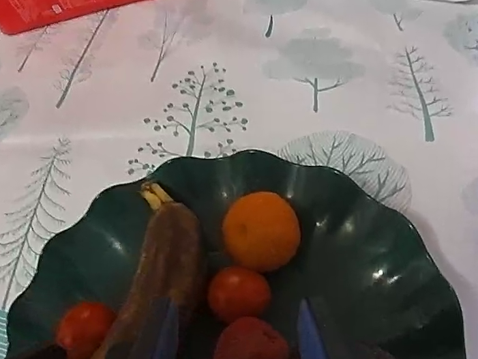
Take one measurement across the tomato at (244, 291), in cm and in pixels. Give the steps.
Real size ≈ 3.0 cm
Edge pixels: (207, 297), (269, 288)
Size in pixels = √((269 - 207)² + (297 - 288)²) = 63 px
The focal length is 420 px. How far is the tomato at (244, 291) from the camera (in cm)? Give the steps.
Distance from the camera = focal length · real size / size in pixels = 420 · 3.0 / 63 = 20.0 cm
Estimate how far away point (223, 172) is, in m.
0.234
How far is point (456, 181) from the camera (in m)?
0.228
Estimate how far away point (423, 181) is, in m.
0.233
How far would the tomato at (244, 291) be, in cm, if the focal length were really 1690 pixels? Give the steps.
Distance from the camera = focal length · real size / size in pixels = 1690 · 3.0 / 63 = 80.5 cm
